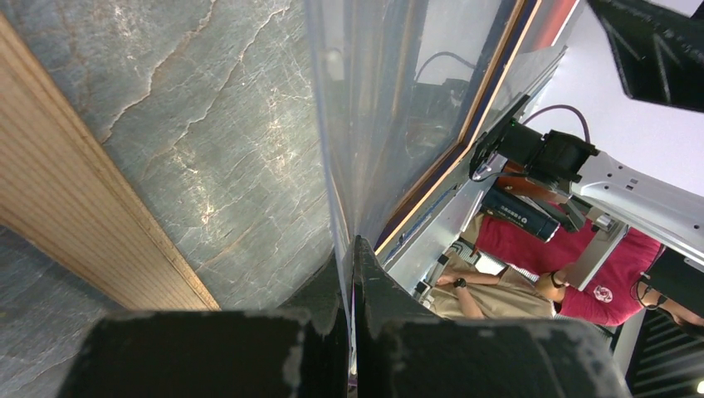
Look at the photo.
Figure out the depth difference between the spot at (192, 229) and the closer spot at (379, 272)
A) 0.031 meters
B) 0.049 meters
C) 0.077 meters
D) 0.020 meters
B)
What depth does the camera see the spot at (2, 201) at?
A) 0.084 meters
B) 0.059 meters
A)
I want to know how far the spot at (378, 192) is from the camera.
A) 0.589 meters
B) 0.299 meters
B)
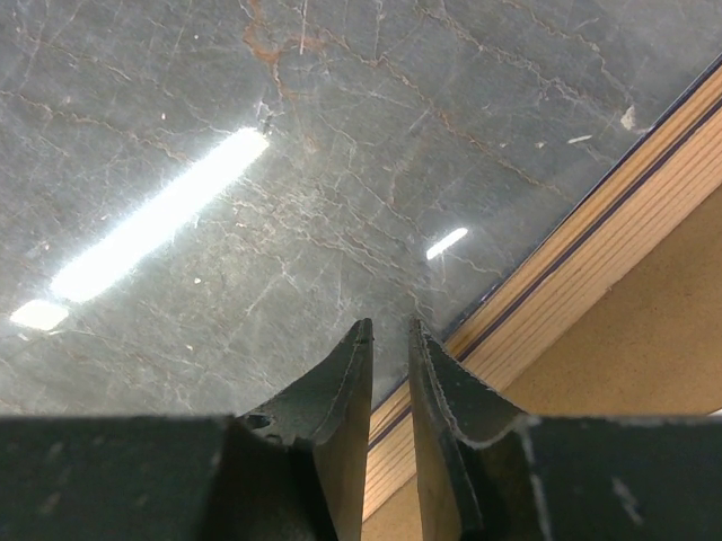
Figure out the depth difference between the spot at (17, 233) and the closer spot at (9, 443)
A) 0.101 meters
B) 0.167 meters
B)
What depth does the camera see the spot at (632, 401) at?
A) 0.160 meters
B) 0.090 meters
A)
I want to know how far the spot at (425, 231) is from the camera.
A) 0.097 meters
B) 0.308 meters
C) 0.173 meters
D) 0.054 meters
C)
